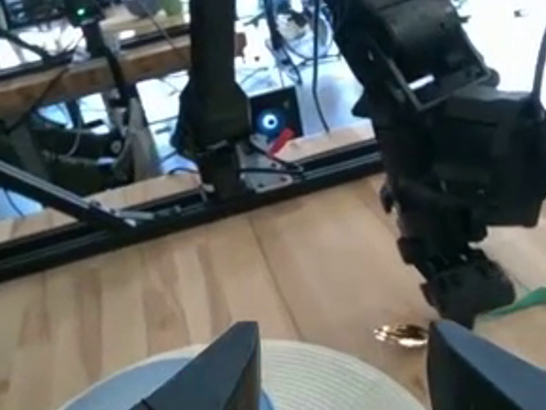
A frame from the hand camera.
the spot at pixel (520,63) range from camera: 3.4 meters.
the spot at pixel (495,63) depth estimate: 3.5 meters.
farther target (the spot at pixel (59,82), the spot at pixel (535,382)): The spot at pixel (59,82).
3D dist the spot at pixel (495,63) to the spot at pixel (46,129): 2.6 meters.
